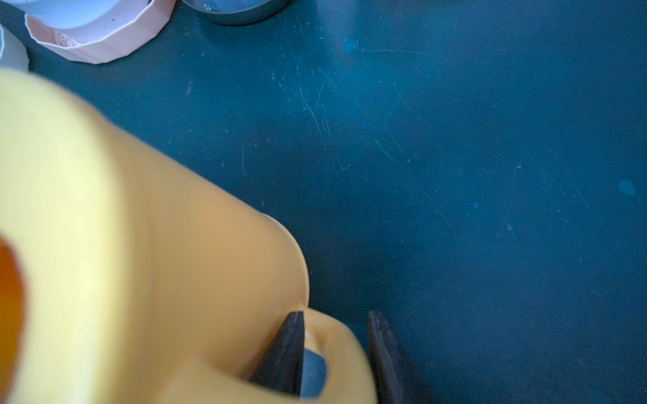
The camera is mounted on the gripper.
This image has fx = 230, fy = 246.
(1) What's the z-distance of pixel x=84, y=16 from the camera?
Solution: 187 millimetres
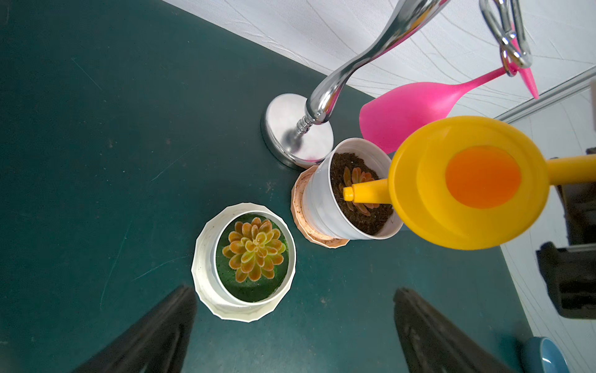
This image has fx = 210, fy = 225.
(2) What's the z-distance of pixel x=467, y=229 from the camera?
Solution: 146 millimetres
